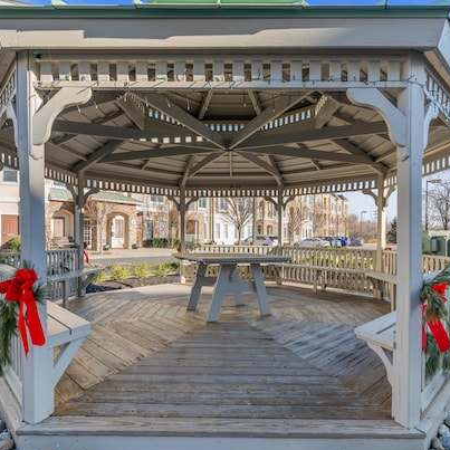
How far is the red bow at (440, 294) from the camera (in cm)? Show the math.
Endpoints: (423, 299), (447, 299)
Physical span ≈ 15.7 cm
Apparent span = 447 - 423 = 24 px
Focal length ≈ 330 px
Distance = focal length · physical span / apparent span = 330 · 15.7 / 24 = 215.9 cm
